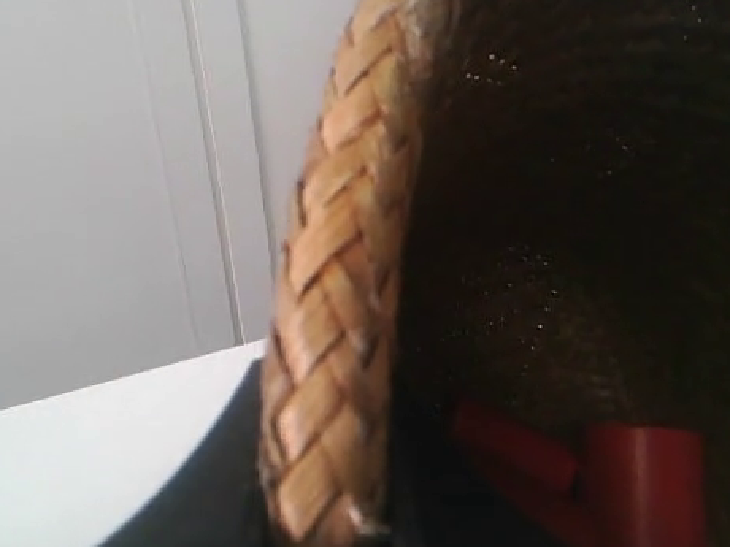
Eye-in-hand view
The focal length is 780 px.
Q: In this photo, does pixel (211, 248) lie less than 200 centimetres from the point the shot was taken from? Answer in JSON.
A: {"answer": true}
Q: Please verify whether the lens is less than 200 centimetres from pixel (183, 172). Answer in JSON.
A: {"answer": true}
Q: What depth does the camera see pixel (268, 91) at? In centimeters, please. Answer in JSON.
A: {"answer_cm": 72.0}
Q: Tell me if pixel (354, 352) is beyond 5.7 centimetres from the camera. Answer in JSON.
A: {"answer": true}
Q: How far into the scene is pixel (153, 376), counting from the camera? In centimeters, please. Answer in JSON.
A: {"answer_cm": 62.5}
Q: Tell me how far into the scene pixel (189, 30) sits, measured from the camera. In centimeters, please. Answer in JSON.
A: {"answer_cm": 67.1}
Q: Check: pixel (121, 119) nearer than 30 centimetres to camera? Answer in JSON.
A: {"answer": false}
